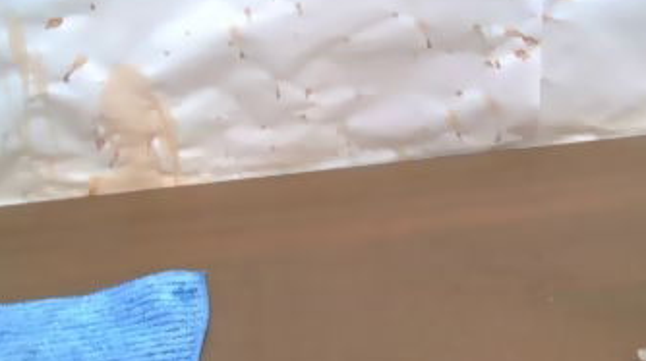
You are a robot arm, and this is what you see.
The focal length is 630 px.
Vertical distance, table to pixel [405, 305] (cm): 0.0
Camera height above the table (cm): 25.2
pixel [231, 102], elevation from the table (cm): 7.3
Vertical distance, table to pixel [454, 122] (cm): 3.2
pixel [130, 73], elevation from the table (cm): 10.9
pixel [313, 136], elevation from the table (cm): 3.2
